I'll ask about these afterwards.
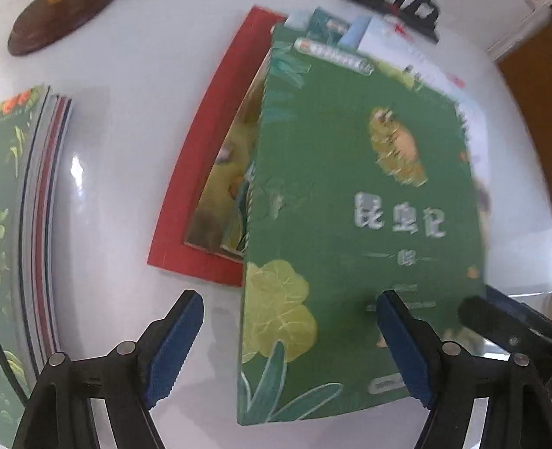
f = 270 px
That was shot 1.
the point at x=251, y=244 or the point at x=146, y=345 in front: point at x=146, y=345
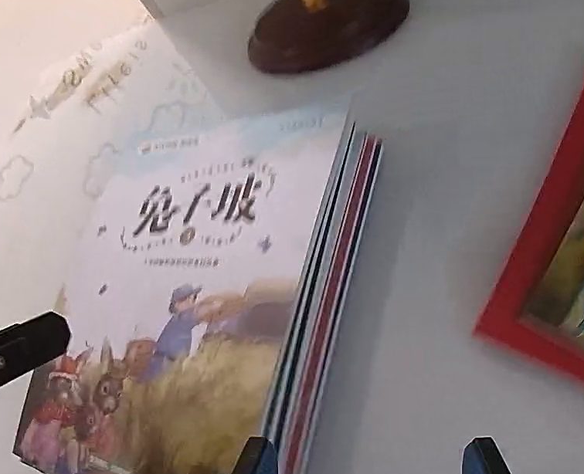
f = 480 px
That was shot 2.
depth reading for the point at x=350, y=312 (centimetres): 22.6
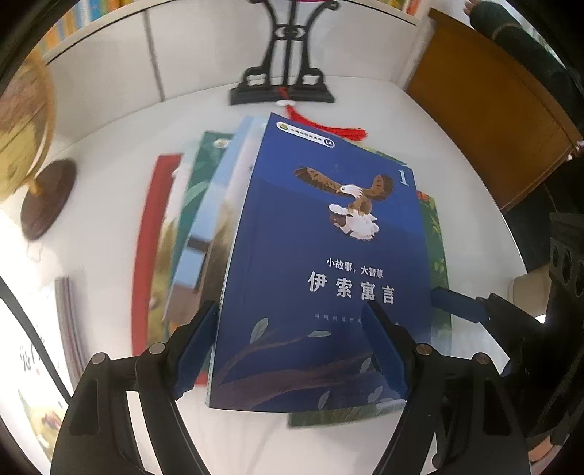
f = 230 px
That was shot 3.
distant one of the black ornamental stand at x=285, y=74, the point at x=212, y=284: black ornamental stand at x=285, y=74
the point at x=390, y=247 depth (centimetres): 16.6
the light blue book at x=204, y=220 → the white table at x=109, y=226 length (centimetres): 12.4
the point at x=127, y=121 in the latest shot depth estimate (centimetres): 24.5
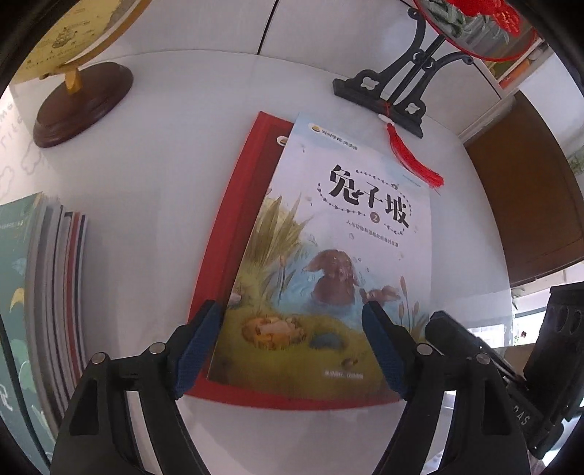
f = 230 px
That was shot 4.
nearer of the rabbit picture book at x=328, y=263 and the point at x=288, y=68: rabbit picture book at x=328, y=263
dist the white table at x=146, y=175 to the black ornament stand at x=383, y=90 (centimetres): 31.5
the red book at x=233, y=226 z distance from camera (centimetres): 13.7
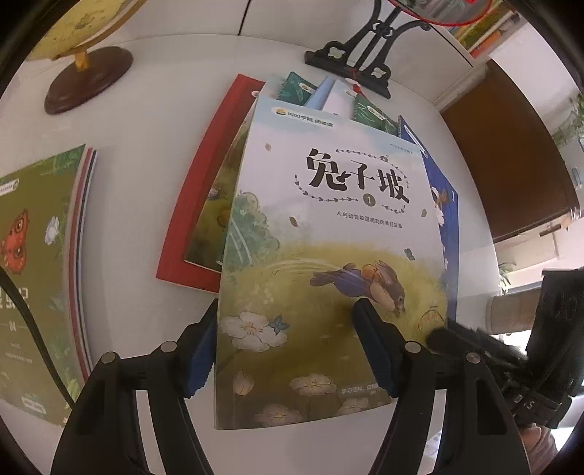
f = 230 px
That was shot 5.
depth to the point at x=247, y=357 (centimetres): 9.6
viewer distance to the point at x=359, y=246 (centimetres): 13.4
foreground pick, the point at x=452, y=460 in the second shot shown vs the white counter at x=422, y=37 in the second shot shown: point at x=452, y=460 in the second shot shown
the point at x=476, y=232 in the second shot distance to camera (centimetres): 22.1
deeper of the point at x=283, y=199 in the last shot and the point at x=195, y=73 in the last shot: point at x=195, y=73 in the last shot
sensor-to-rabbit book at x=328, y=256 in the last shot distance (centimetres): 12.6
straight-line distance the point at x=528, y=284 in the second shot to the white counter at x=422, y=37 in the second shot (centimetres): 21.9
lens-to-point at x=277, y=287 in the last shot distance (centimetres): 11.2
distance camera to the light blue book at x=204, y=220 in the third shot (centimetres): 16.0
